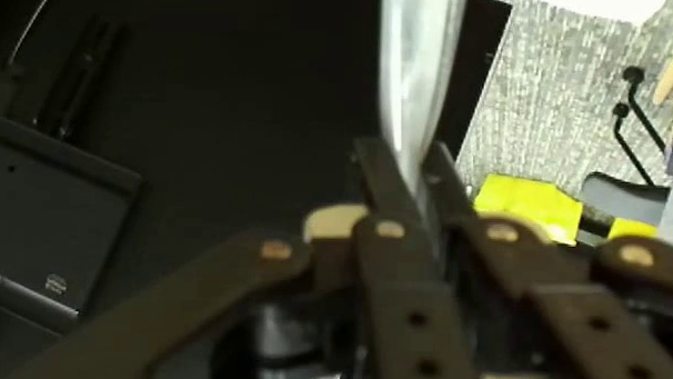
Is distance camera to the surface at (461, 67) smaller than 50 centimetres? no
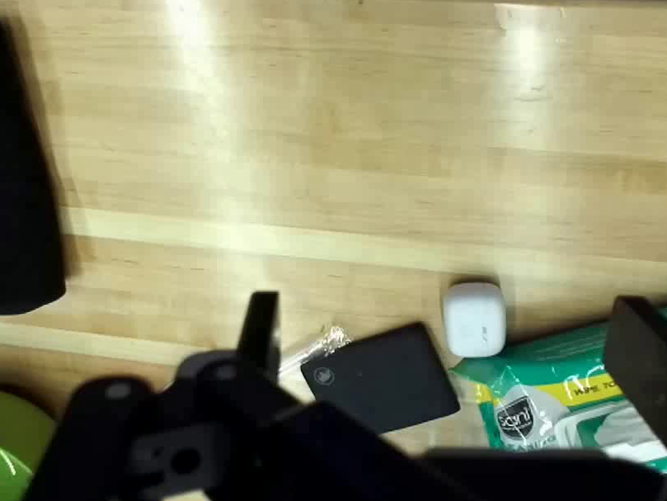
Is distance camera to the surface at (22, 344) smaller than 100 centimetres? yes
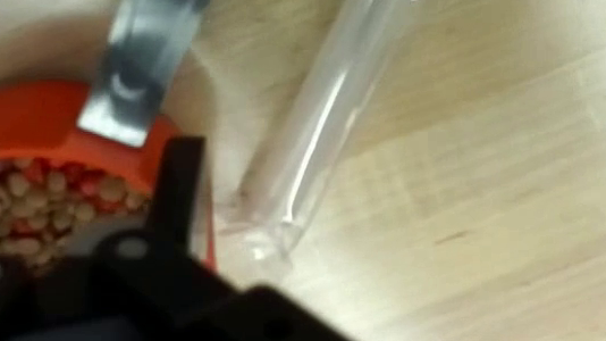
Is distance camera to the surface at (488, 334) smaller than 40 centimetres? yes
